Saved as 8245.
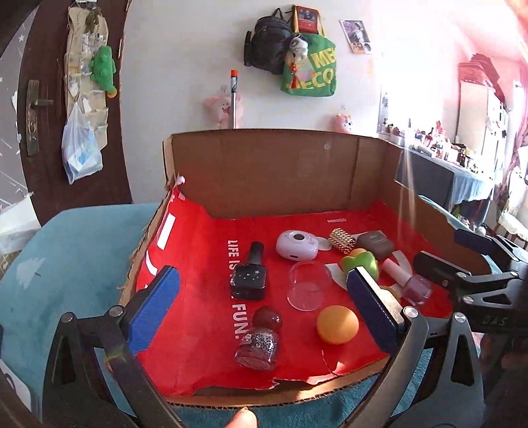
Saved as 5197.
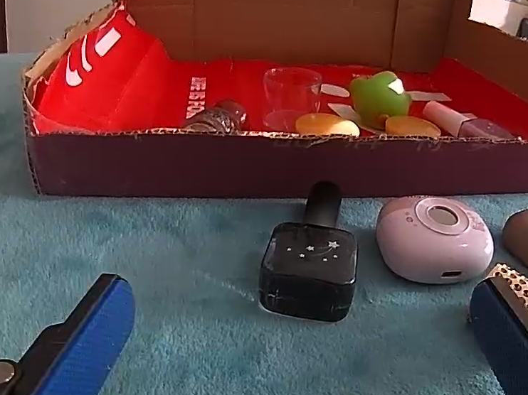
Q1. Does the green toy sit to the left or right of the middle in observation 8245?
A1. right

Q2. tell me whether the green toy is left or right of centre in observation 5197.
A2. right

